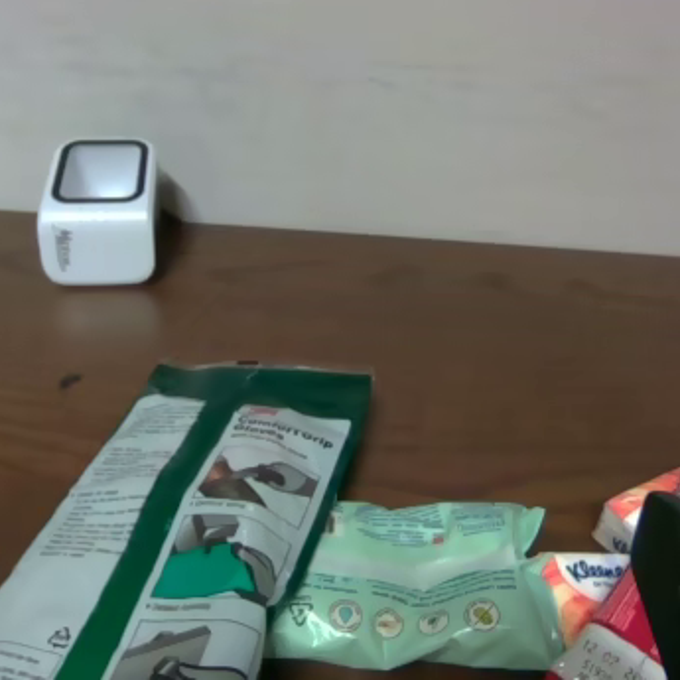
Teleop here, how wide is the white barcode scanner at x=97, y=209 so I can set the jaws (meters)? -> It's about 0.086 m across.
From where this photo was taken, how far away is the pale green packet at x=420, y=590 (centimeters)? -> Maybe 26.0 cm.
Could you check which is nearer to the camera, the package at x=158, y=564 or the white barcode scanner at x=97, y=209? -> The package is nearer.
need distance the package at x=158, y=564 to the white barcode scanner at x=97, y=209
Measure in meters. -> Estimated: 0.312 m.
